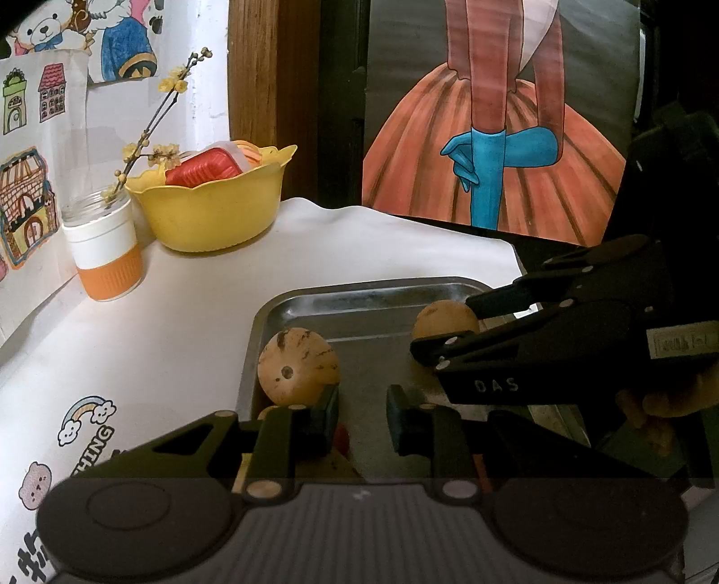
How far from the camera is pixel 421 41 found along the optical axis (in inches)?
18.61

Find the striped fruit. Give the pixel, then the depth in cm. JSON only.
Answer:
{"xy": [297, 366], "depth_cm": 18.2}

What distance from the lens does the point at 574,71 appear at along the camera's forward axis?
0.437 metres

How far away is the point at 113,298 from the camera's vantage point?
282mm

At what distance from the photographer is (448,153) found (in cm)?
60.7

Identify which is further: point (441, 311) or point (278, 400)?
point (441, 311)

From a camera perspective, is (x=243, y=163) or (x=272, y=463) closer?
(x=272, y=463)

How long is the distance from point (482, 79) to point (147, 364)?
69.6 centimetres

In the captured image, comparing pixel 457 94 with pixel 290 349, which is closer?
pixel 290 349

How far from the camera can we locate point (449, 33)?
17.80 inches

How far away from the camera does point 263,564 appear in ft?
0.126

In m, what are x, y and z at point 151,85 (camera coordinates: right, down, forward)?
(-0.282, -0.305, 0.302)

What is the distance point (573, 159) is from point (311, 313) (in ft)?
2.154

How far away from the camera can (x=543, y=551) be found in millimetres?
37

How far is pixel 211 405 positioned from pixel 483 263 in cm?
32.1

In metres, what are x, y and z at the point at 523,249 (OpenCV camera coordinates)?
(0.378, -0.144, 0.705)

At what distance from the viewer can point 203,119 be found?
422 mm

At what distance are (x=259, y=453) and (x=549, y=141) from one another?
0.738 m
